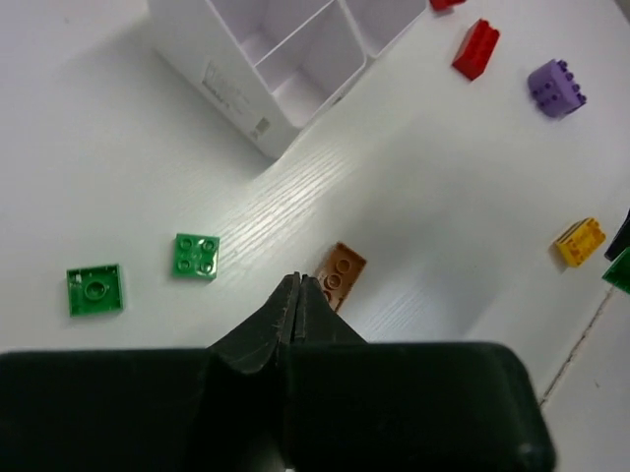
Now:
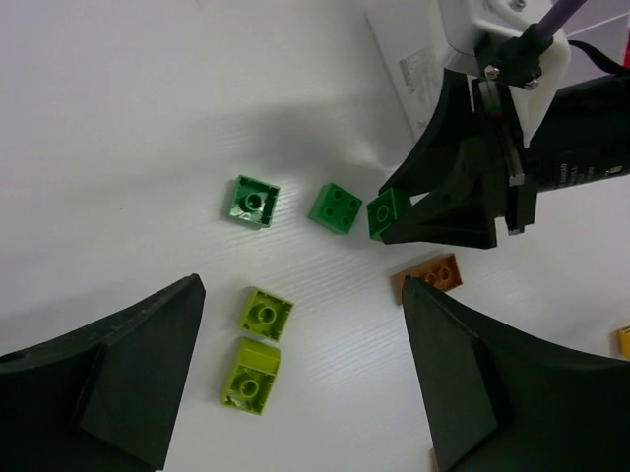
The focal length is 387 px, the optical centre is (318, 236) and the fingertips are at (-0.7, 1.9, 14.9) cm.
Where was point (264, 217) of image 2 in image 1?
[115, 301]
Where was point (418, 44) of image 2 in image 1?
[204, 58]
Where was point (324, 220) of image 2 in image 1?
[185, 274]
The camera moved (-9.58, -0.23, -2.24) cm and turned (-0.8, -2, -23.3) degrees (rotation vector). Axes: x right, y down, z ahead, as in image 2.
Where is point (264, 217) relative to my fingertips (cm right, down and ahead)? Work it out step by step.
In image 1: (115, 301)
Lens distortion: small
With the camera's turn undone = (115, 301) rotated by (0.8, 2, 23.3) degrees = (124, 213)
Parallax in x = 124 - 264 = -140 px
Pixels from centre = 124 - 318 = -194 px
Depth = (focal length × move right - pixels from centre × move ahead) / parallax = (387 × (-9.58) - (-194) × (-2.24)) / (-140) = (-3707.46 - 434.56) / (-140) = -4142.02 / (-140) = 29.6 cm
Right of the camera = (x - centre x) × depth / focal length = (264 - 318) × 29.6 / 387 = -4.1 cm
Down from the camera = (y - centre y) × depth / focal length = (217 - 236) × 29.6 / 387 = -1.5 cm
From the fingertips = (right, down, depth) - fingertips = (-4.1, -1.5, 29.6) - (-0.7, 1.9, 14.9) = (-3.4, -3.4, 14.7) cm
Between the fingers? no
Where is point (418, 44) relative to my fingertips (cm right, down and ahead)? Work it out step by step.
In image 1: (204, 58)
Lens distortion: small
With the camera's turn undone = (204, 58) rotated by (0.8, 2, 23.3) degrees = (298, 25)
Parallax in x = 298 - 418 = -120 px
Pixels from centre = 298 - 318 = -20 px
Depth = (focal length × move right - pixels from centre × move ahead) / parallax = (387 × (-9.58) - (-20) × (-2.24)) / (-120) = (-3707.46 - 44.8) / (-120) = -3752.26 / (-120) = 31.3 cm
Right of the camera = (x - centre x) × depth / focal length = (418 - 318) × 31.3 / 387 = 8.1 cm
Down from the camera = (y - centre y) × depth / focal length = (44 - 236) × 31.3 / 387 = -15.5 cm
From the fingertips = (right, down, depth) - fingertips = (8.1, -15.5, 31.3) - (-0.7, 1.9, 14.9) = (8.8, -17.4, 16.4) cm
Between the fingers? no
